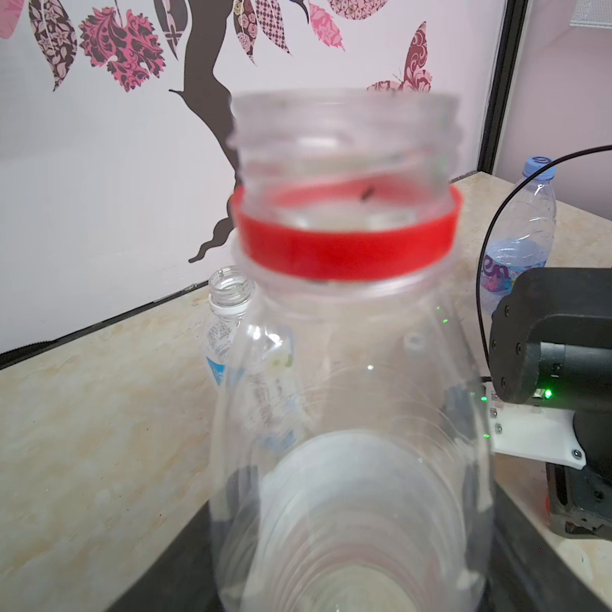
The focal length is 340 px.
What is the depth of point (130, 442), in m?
0.362
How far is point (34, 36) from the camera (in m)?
0.368
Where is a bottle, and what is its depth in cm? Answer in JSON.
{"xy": [521, 240], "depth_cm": 40.9}
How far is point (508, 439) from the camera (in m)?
0.242
